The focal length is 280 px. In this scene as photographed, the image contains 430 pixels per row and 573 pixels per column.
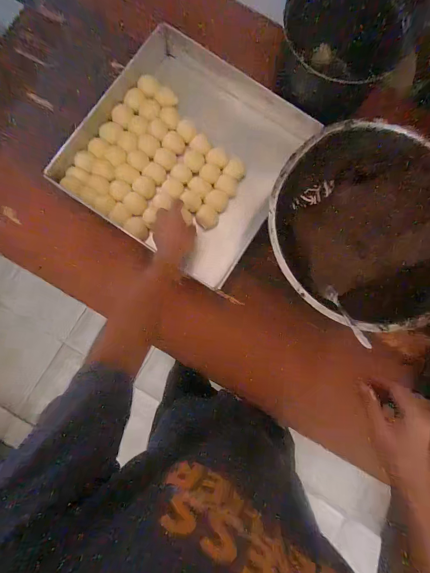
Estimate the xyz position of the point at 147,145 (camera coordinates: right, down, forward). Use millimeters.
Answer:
(-145, -304, 591)

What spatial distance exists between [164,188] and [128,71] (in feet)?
0.859

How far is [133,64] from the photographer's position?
0.589m

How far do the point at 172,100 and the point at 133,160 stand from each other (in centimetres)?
16.9

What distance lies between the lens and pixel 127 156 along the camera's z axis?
58.2 cm

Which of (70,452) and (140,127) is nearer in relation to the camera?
(70,452)

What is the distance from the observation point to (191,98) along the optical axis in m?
0.624

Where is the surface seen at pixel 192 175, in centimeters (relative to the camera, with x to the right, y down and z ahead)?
(-5.0, -24.1, 59.9)

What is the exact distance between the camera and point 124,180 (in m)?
0.581

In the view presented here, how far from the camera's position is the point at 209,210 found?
0.591 meters

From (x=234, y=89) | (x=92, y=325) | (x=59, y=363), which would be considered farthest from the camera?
(x=234, y=89)

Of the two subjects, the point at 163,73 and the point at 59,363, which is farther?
the point at 163,73

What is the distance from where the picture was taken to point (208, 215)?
0.592 meters

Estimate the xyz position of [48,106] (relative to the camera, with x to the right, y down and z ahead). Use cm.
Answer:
(-36.7, -39.6, 60.4)

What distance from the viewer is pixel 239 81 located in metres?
0.623

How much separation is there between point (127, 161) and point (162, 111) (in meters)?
0.141

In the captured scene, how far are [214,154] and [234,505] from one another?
60.2cm

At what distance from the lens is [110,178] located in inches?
22.50

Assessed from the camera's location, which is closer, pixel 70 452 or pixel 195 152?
pixel 70 452

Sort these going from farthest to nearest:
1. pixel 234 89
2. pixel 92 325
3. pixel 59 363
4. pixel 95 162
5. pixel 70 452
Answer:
pixel 234 89 > pixel 95 162 > pixel 92 325 > pixel 59 363 > pixel 70 452

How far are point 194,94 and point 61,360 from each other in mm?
612

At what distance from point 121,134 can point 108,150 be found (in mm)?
48

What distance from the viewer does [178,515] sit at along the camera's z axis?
204 mm
